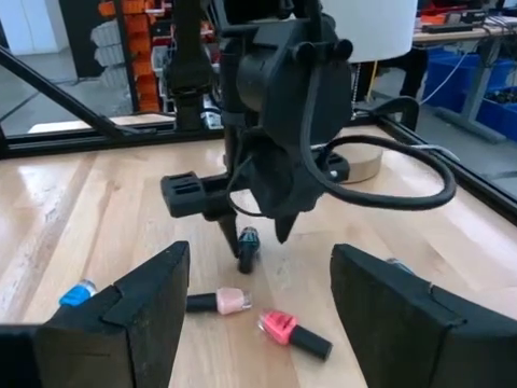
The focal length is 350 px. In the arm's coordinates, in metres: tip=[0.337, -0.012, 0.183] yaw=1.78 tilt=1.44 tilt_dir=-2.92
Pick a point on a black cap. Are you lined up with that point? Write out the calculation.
Black cap: pixel (304, 338)
Going straight down, the gripper lands: below the picture
Error right in the picture ≈ 0.041 m
Error up in the picture ≈ 0.102 m
Picture right, in the arm's axes = (cos(yaw), sin(yaw)) = (cos(1.78), sin(1.78)) = (-0.208, 0.978)
Picture up, in the arm's axes = (-sin(yaw), cos(yaw)) = (-0.978, -0.208)
Move = error right · picture right + error up · picture up = 0.041 · (-0.208, 0.978) + 0.102 · (-0.978, -0.208) = (-0.108, 0.019) m
New position = tip + move = (0.337, -0.012) + (-0.108, 0.019) = (0.229, 0.007) m
Distance to move = √((-0.108)² + 0.019²) = 0.110 m
Lined up (within 0.02 m)? 0.110 ≥ 0.02, so no
